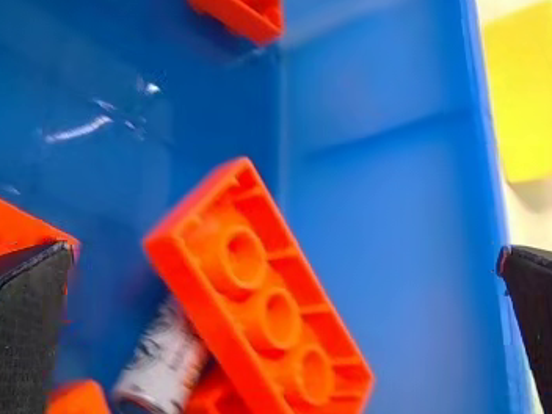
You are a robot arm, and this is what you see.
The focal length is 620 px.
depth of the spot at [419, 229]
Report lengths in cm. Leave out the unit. 17.0
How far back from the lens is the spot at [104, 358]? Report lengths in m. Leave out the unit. 0.140
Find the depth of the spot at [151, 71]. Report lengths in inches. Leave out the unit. 7.2
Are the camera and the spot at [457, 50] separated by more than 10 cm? yep
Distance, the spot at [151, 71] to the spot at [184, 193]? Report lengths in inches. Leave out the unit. 1.5
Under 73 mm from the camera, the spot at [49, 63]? nope
